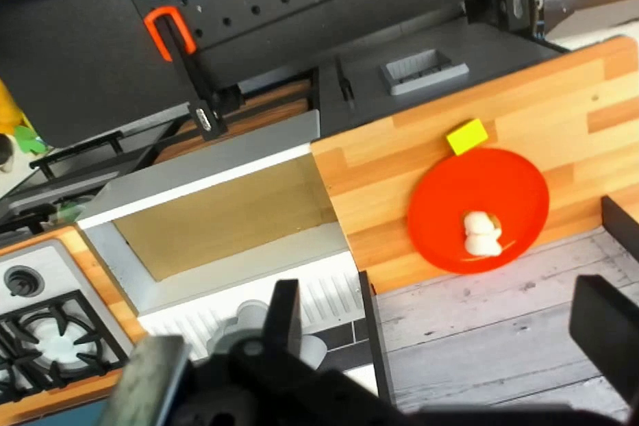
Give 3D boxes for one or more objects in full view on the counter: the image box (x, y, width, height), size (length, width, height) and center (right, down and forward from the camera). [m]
- red plate: [408, 148, 141, 126]; [0.174, 0.154, 0.025]; [0.200, -0.004, 0.629] m

